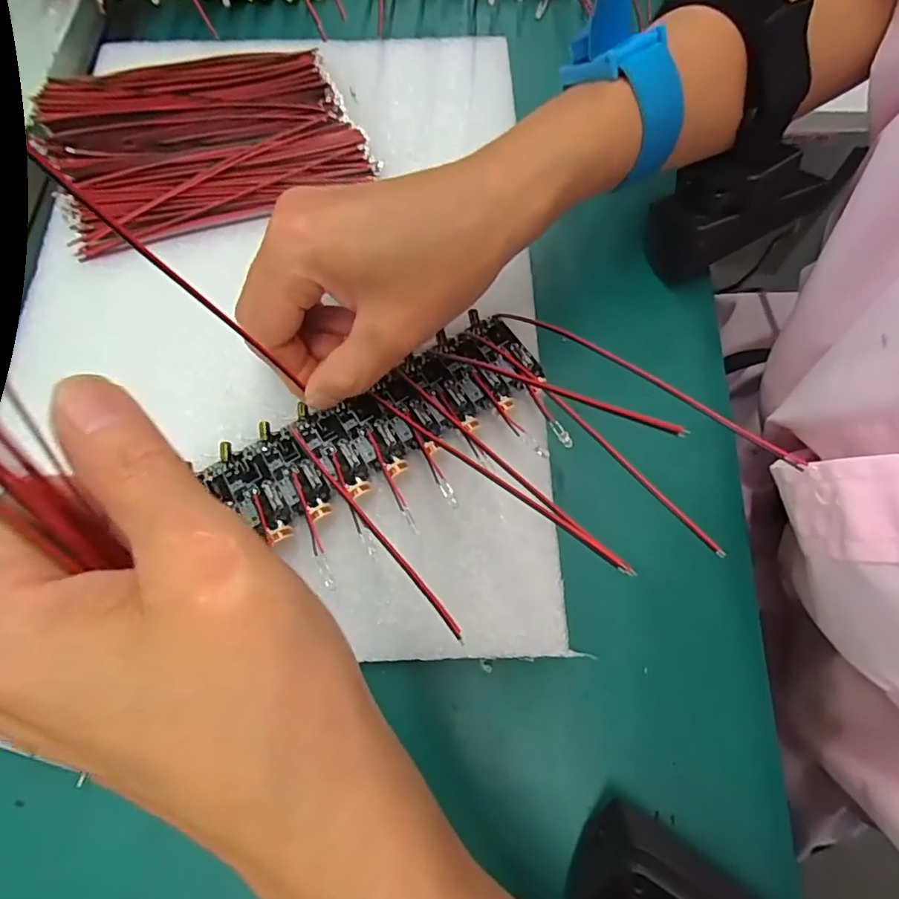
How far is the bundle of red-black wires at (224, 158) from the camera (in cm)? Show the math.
Opposite edges: (56, 167), (356, 126)
True size ~ 14.3 cm
Apparent size = sqrt((356 - 56)**2 + (167 - 126)**2) = 303 px
Focal length ~ 560 px
Distance from the camera = focal length * true size / apparent size = 560 * 14.3 / 303 = 26.4 cm
